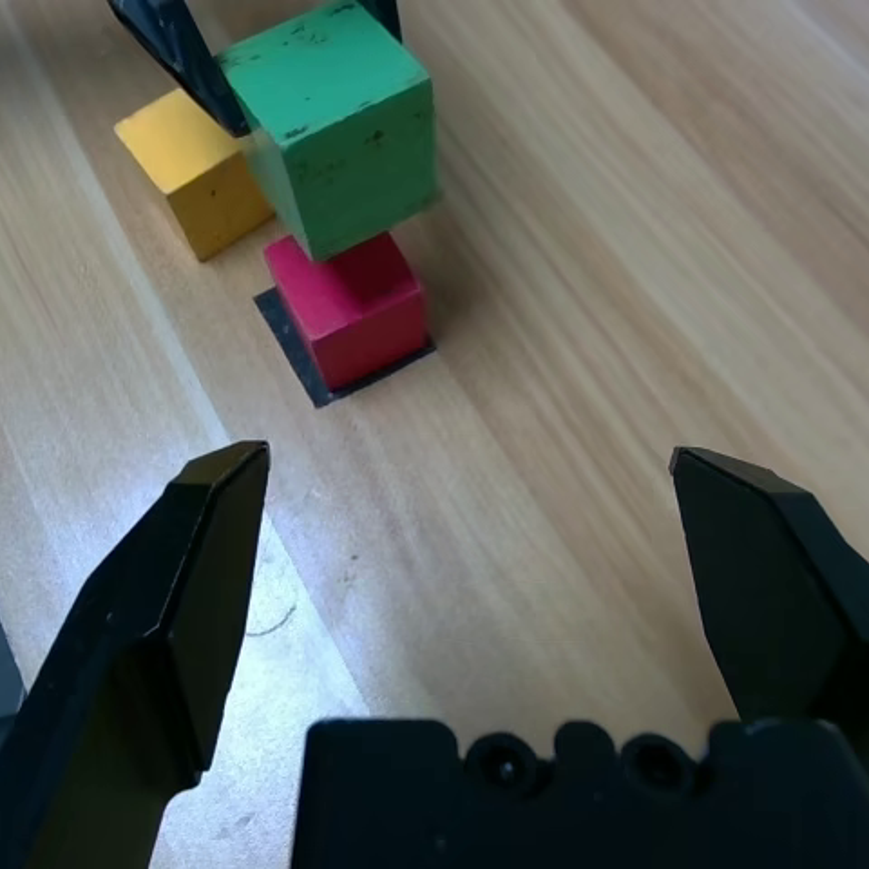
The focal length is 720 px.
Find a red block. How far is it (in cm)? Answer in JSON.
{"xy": [353, 303], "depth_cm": 22.6}
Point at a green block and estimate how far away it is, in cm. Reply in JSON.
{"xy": [334, 95], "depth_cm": 16.5}
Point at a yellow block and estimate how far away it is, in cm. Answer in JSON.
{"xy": [189, 154], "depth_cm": 24.8}
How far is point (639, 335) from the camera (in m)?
0.259
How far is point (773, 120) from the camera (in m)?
0.294
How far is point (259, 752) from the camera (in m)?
0.212
